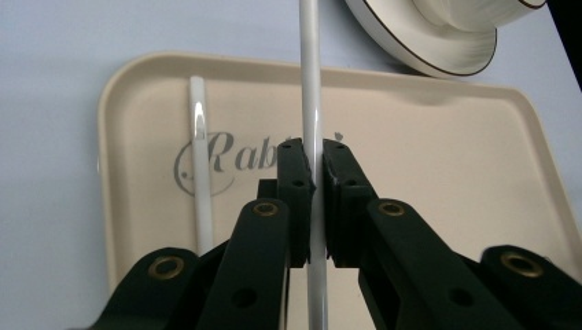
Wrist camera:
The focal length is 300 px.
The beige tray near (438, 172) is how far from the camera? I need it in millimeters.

Approximately 225 millimeters.

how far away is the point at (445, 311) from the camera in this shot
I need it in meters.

0.046 meters, roughly.

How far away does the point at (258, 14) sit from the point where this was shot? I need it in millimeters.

I'd estimate 187 millimeters.

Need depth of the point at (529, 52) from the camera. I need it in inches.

14.4 inches.

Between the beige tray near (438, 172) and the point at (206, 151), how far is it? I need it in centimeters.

17.3 centimeters

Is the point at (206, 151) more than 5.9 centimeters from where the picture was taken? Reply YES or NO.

YES

